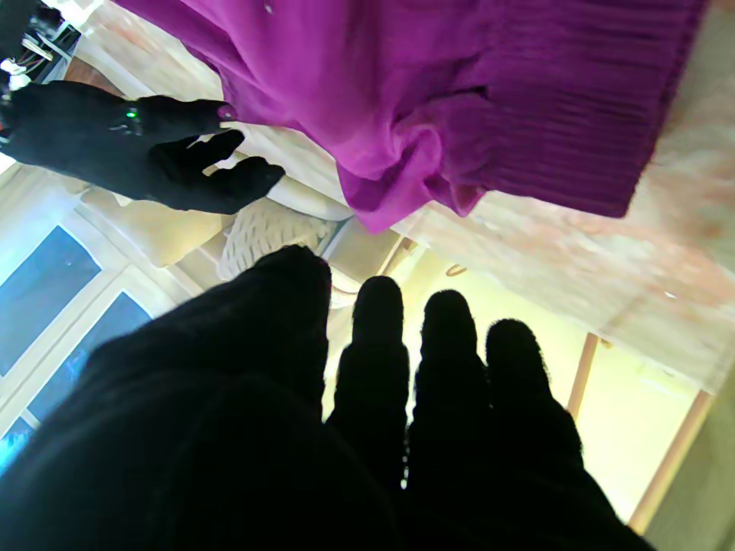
(1) Let me know the depth of the spot at pixel column 42, row 284. [centimeters]
Solution: The depth of the spot at pixel column 42, row 284 is 69.1 centimetres.
(2) What distance is the spot at pixel column 649, row 184 from the camera at in centimeters?
Solution: By my estimate, the spot at pixel column 649, row 184 is 15.8 centimetres from the camera.
(3) Of the spot at pixel column 135, row 148 and the spot at pixel column 134, row 229, which sits deeper in the scene?
Solution: Of the spot at pixel column 135, row 148 and the spot at pixel column 134, row 229, the more remote from the camera is the spot at pixel column 134, row 229.
(4) Can you tell me which is farther away, the spot at pixel column 623, row 422 or the spot at pixel column 80, row 276?
Solution: Of the spot at pixel column 623, row 422 and the spot at pixel column 80, row 276, the more remote from the camera is the spot at pixel column 80, row 276.
(5) Guess how far the spot at pixel column 295, row 188 is from the lens. [centimeters]
Solution: The distance from the camera to the spot at pixel column 295, row 188 is 66.7 centimetres.
(6) Distance, the spot at pixel column 649, row 184 to the spot at pixel column 80, row 276 in centimeters?
Solution: Between the spot at pixel column 649, row 184 and the spot at pixel column 80, row 276, the distance is 78.4 centimetres.
(7) Estimate, in the real 3D scene, the distance from the spot at pixel column 134, row 229 to the spot at pixel column 295, row 188. [centimeters]
Solution: The Euclidean distance from the spot at pixel column 134, row 229 to the spot at pixel column 295, row 188 measures 29.1 centimetres.
